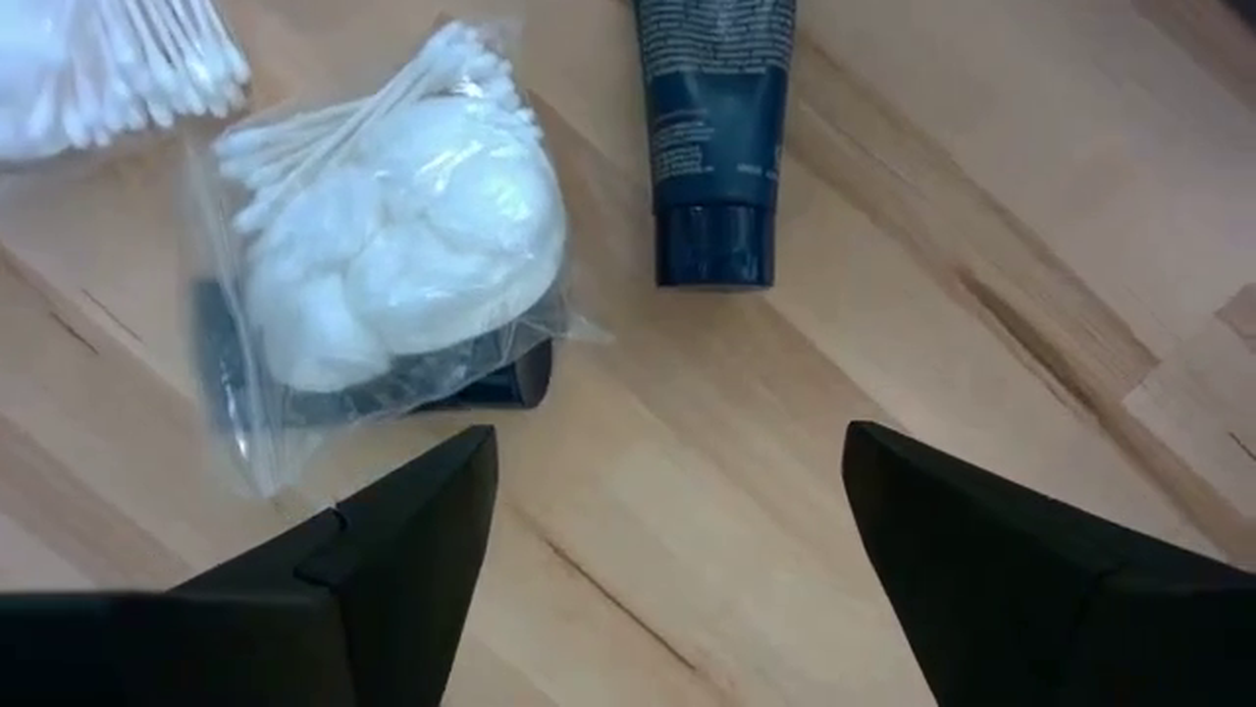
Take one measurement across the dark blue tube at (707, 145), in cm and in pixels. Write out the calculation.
Real size ≈ 3.1 cm
Opposite edges: (650, 145), (782, 145)
Size in the image = 782 − 650 = 132 px
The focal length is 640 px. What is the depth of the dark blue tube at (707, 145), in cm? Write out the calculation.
Distance = focal length × real size ÷ size in the image = 640 × 3.1 ÷ 132 = 15.0 cm
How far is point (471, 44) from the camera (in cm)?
15.6
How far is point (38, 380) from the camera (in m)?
0.192
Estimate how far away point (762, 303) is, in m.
0.175
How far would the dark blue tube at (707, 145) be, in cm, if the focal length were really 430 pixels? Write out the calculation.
Distance = focal length × real size ÷ size in the image = 430 × 3.1 ÷ 132 = 10.1 cm
